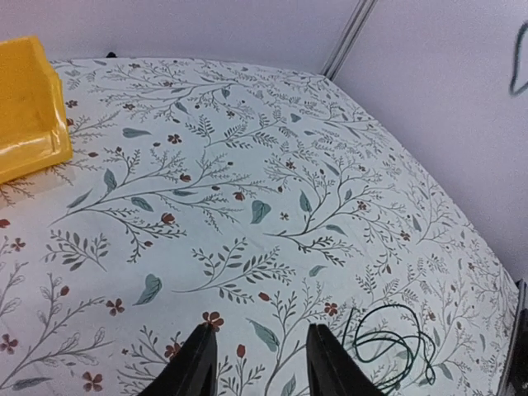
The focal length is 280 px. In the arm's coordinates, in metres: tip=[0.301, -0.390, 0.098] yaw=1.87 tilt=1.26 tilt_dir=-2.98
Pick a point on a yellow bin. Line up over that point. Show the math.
Yellow bin: at (35, 143)
Spot straight below the gripper: (205, 371)
Gap right in the image ≈ -0.170 m
Gap up in the image ≈ 0.121 m
Image right, in the arm's axes = (cos(yaw), sin(yaw)) = (cos(1.87), sin(1.87)) = (-0.295, 0.956)
Image up, in the arm's axes = (-sin(yaw), cos(yaw)) = (-0.956, -0.295)
Move = gap right × image right + gap up × image up = -0.170 × (-0.295, 0.956) + 0.121 × (-0.956, -0.295) = (-0.066, -0.198) m
Target = tip + move = (0.301, -0.390) + (-0.066, -0.198) = (0.235, -0.588) m
Length of the move = √((-0.066)² + (-0.198)²) = 0.209 m
Already lined up (within 0.02 m)? 0.209 ≥ 0.02, so no
